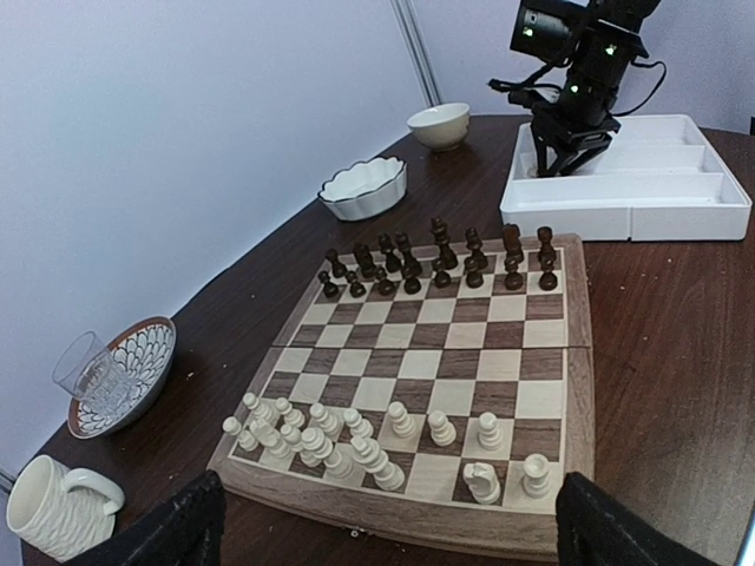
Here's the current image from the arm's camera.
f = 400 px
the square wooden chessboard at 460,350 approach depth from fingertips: 19 cm.
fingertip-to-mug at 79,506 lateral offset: Left by 29 cm.
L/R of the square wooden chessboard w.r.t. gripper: Right.
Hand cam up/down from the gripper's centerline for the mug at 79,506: Down.
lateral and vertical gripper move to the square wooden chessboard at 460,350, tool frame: Right by 5 cm / down by 7 cm.
